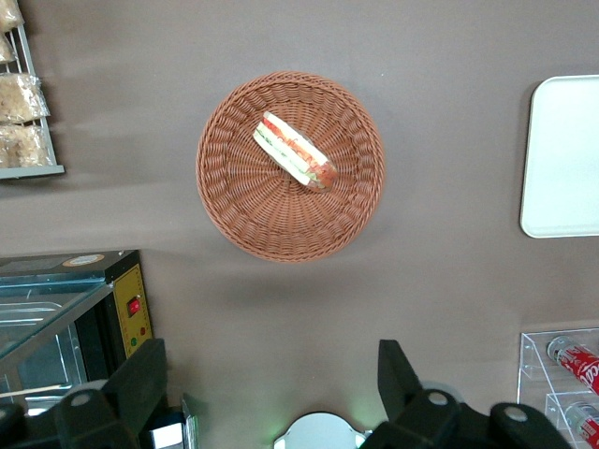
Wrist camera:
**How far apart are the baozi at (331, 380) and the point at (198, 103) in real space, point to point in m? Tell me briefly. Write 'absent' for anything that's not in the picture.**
absent

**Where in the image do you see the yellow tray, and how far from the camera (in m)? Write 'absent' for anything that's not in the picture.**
absent

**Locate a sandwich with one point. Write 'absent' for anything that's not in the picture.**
(295, 151)

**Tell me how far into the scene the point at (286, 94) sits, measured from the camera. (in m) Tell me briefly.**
0.560 metres or so.

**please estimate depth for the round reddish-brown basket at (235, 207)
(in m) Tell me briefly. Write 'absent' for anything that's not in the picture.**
Close to 0.614 metres.

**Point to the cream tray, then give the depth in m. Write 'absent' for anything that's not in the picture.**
(562, 159), 0.608 metres

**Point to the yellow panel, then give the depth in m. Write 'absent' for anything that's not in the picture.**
(132, 303), 0.599 metres

